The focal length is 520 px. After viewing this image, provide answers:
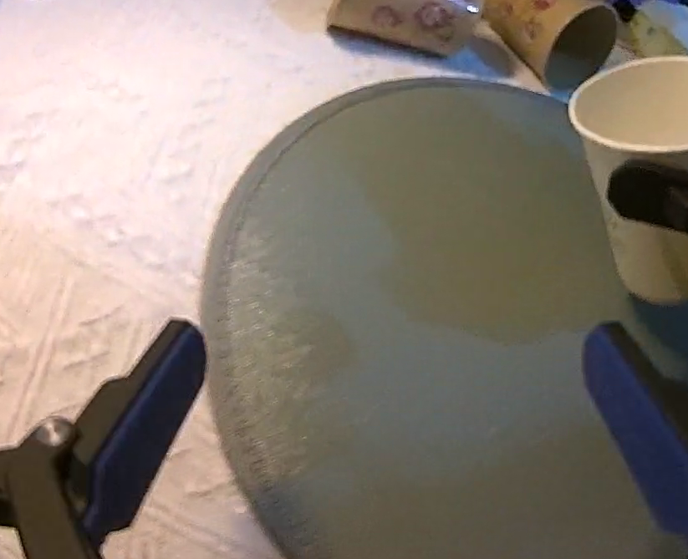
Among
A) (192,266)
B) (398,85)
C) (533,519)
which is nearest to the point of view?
(533,519)

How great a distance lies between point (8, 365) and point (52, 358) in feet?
0.05

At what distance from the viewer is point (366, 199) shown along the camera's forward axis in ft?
0.71

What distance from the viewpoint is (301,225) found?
0.20m

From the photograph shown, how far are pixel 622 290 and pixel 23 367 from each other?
0.25 m

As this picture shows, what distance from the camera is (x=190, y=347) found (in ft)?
0.36

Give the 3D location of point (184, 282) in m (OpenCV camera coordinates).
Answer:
(-0.057, 0.002, 0.178)

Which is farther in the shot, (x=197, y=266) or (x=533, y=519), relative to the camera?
(x=197, y=266)

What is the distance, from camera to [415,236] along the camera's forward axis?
8.36 inches

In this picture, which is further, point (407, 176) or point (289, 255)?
point (407, 176)

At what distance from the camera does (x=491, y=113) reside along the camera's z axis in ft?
0.90

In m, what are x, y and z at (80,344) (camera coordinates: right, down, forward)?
(-0.088, 0.025, 0.155)

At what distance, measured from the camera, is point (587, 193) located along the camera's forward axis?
0.836ft

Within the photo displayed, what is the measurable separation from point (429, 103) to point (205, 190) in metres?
0.14

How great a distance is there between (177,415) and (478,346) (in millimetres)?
122

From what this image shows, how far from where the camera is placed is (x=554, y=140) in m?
0.27

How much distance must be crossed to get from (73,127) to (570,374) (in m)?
0.24

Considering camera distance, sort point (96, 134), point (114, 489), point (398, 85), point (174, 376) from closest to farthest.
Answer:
point (114, 489) → point (174, 376) → point (96, 134) → point (398, 85)

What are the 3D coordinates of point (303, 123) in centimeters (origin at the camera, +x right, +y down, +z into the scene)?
(-2.0, -7.3, 23.4)

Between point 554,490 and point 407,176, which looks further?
point 407,176

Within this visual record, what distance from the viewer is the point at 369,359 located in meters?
0.18

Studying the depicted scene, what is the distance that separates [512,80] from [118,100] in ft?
0.80

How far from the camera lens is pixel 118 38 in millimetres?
240
